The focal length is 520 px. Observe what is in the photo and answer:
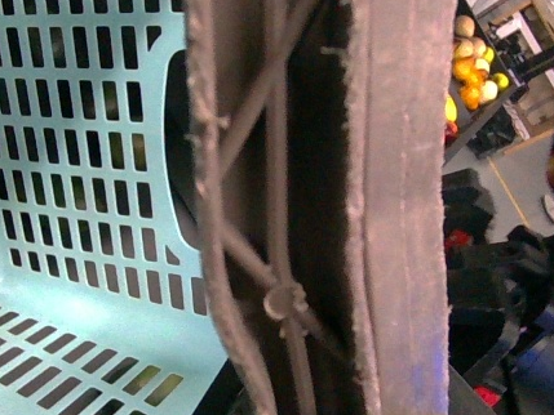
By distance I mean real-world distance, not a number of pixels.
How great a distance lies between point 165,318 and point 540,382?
200mm

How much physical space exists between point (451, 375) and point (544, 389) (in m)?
0.121

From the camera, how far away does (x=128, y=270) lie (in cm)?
30.2

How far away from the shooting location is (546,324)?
167mm

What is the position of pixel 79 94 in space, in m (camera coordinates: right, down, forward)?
(-0.104, -0.060, 0.272)

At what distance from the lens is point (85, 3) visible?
25.1 cm

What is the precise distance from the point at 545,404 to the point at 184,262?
0.183m

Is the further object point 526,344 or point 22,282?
point 22,282

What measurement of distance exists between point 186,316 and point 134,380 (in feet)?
0.145

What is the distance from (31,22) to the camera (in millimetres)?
267

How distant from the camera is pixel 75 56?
0.264 meters

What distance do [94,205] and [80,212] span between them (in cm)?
1.2

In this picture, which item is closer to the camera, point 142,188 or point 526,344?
point 526,344

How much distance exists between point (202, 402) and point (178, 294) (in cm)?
22.4

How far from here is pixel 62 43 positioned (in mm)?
264

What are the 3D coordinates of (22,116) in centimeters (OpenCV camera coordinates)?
(-14.5, -5.2, 29.2)

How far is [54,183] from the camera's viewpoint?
0.984 ft

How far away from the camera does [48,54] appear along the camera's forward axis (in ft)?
0.886

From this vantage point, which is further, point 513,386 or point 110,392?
point 110,392

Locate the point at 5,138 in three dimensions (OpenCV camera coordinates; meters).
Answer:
(-0.159, -0.041, 0.302)

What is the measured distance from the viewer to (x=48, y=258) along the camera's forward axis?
1.062 feet
